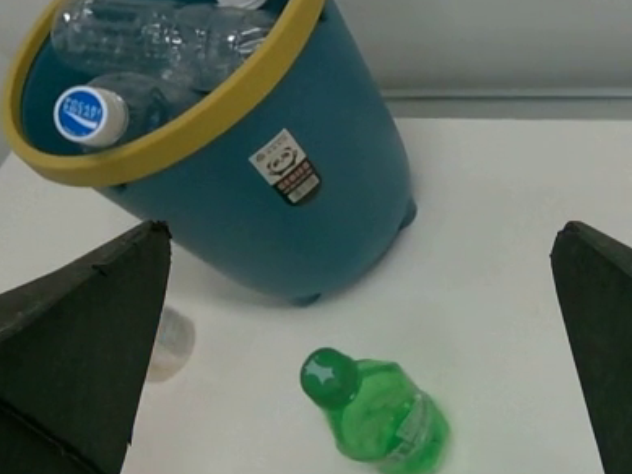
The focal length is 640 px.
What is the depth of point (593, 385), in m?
0.123
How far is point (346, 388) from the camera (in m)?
0.363
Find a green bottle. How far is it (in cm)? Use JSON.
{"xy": [387, 426], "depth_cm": 38.7}
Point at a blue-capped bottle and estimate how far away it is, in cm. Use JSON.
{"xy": [109, 111], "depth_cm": 34.0}
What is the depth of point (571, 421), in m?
0.437
